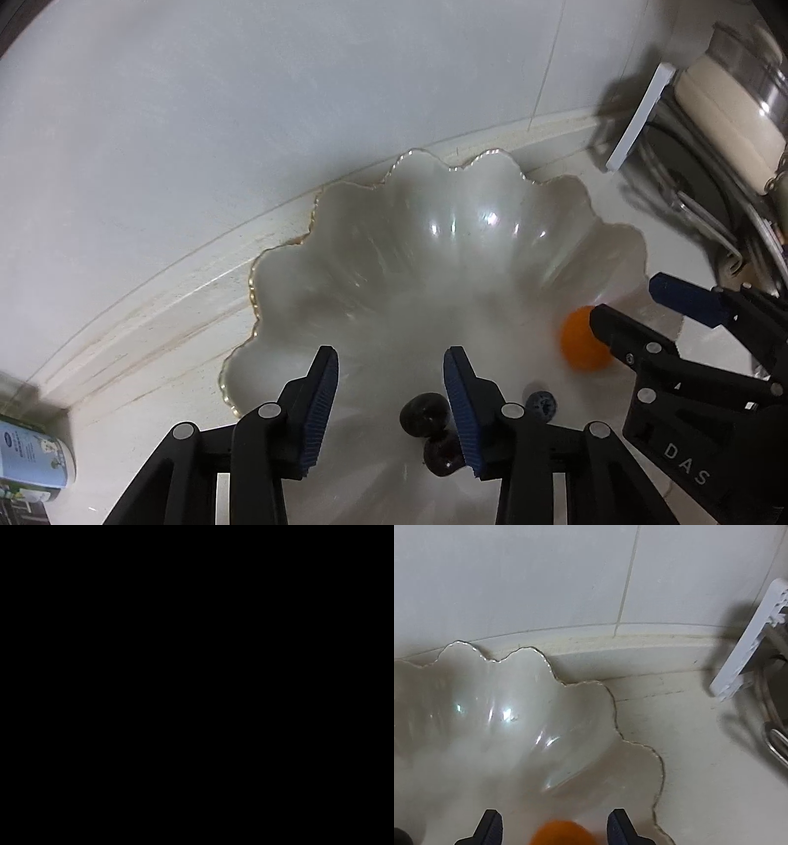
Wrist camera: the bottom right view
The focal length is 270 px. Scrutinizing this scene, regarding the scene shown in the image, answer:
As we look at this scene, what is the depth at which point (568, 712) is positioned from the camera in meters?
0.191

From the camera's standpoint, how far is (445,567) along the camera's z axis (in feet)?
0.513

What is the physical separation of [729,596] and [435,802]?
35.7cm

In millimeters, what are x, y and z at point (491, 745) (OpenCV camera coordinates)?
(-81, 48, 201)

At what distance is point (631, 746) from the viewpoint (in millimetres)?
164

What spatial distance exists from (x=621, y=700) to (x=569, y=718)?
0.095 m

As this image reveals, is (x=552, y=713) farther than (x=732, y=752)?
No

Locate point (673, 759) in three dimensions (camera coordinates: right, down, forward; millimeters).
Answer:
(80, 66, 236)

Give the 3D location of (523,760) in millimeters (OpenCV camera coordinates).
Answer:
(-52, 58, 197)

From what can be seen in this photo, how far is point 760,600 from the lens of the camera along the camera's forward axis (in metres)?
0.280

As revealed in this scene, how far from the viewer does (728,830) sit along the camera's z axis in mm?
195

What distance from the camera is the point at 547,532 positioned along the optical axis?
0.167 metres

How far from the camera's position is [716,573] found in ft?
0.776

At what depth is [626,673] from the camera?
29.3 cm

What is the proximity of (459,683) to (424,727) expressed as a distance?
0.163 feet

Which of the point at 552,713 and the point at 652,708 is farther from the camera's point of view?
the point at 652,708

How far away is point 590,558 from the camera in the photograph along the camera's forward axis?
0.195m

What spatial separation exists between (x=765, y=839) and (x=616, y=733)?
20.0 cm

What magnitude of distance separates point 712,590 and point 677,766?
188 millimetres

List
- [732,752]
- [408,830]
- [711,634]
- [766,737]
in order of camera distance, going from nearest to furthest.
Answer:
[408,830], [766,737], [732,752], [711,634]

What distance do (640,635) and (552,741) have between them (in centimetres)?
14.9

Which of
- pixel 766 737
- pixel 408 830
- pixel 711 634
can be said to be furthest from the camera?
pixel 711 634
